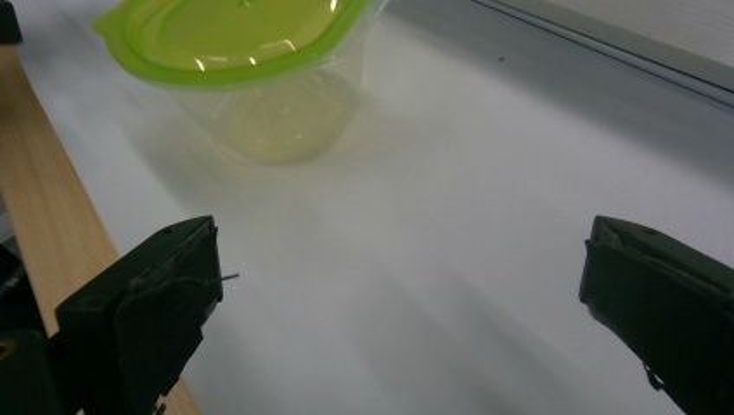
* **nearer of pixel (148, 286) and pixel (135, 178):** Pixel (148, 286)
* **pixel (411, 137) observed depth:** 18.0 centimeters
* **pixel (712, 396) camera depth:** 6.1 centimeters
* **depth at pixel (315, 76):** 21.2 centimeters
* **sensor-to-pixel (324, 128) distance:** 19.0 centimeters
